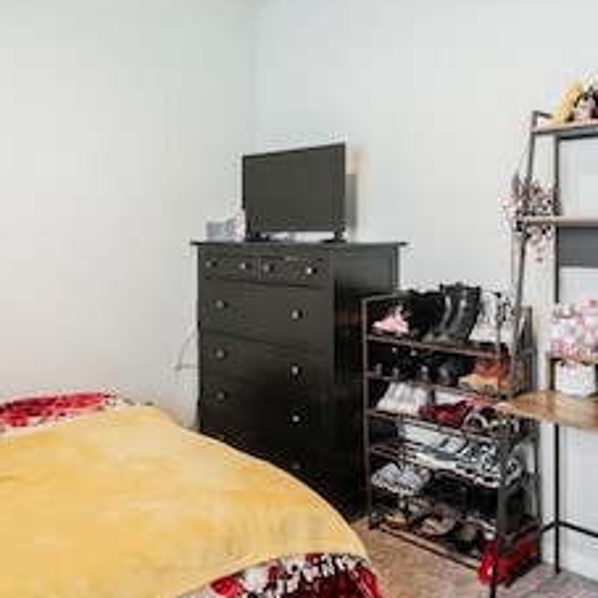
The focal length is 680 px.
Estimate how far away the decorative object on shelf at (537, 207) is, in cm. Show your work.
Edges: (538, 179), (534, 260)
Actual size ≈ 33.3 cm
Apparent size = √((538 − 534)² + (260 − 179)²) = 81 px
Depth = focal length × actual size / apparent size = 680 × 33.3 / 81 = 279.6 cm
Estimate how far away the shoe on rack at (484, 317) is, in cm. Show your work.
Edges: (493, 291), (482, 343)
Actual size ≈ 22.8 cm
Apparent size = √((493 − 482)² + (343 − 291)²) = 53 px
Depth = focal length × actual size / apparent size = 680 × 22.8 / 53 = 292.5 cm
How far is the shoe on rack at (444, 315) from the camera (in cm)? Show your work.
Edges: (448, 283), (441, 339)
Actual size ≈ 24.7 cm
Apparent size = √((448 − 441)² + (339 − 283)²) = 56 px
Depth = focal length × actual size / apparent size = 680 × 24.7 / 56 = 299.9 cm
